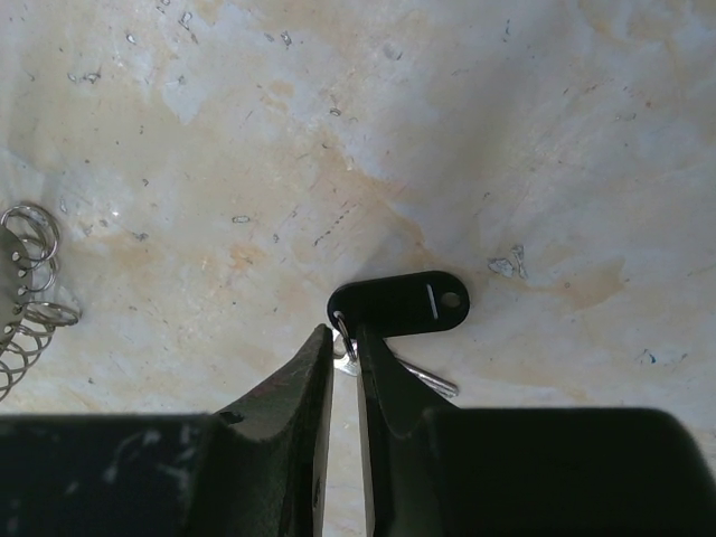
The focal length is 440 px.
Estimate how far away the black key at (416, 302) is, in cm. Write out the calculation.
Actual size ≈ 4.9 cm
Edges: (330, 321), (467, 291)
Size in the image = √((467 − 330)² + (321 − 291)²) = 140 px
Distance from the camera = focal length × actual size / size in the image = 440 × 4.9 / 140 = 15.4 cm
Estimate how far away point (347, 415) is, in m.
0.19
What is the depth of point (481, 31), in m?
0.10
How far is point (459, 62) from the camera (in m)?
0.11
